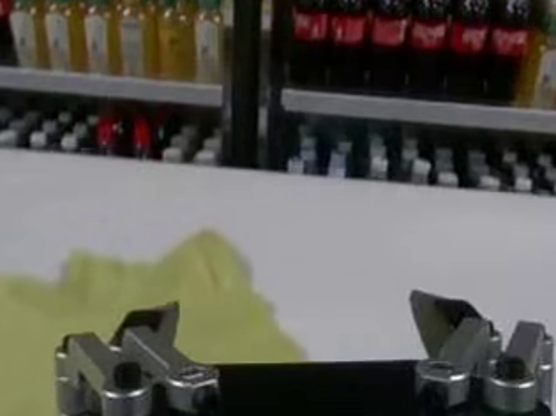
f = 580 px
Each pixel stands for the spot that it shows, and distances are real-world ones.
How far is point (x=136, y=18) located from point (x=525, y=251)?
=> 85.5 cm
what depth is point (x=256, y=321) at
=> 42.2 cm
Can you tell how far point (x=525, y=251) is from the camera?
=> 52.3 cm
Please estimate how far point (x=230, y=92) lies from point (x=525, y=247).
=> 63.5 cm
